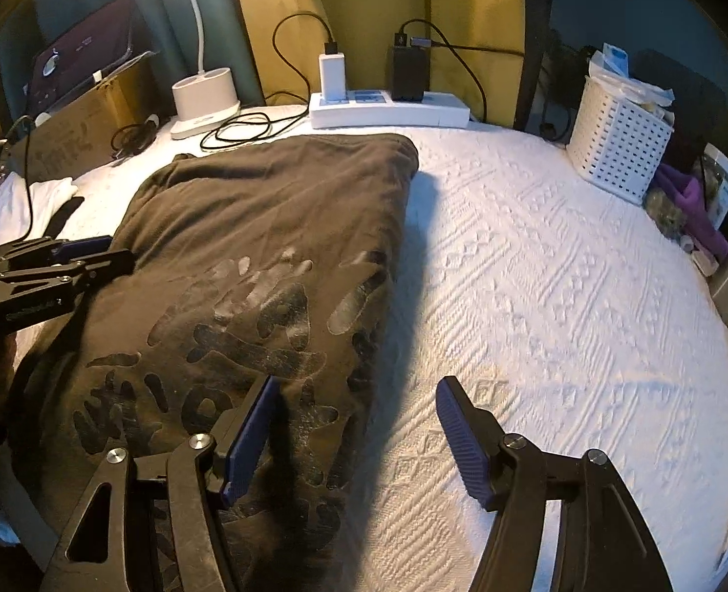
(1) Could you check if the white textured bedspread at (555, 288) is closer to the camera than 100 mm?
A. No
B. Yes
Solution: A.
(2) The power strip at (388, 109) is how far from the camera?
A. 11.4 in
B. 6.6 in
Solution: A.
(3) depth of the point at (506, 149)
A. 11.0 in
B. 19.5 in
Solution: A.
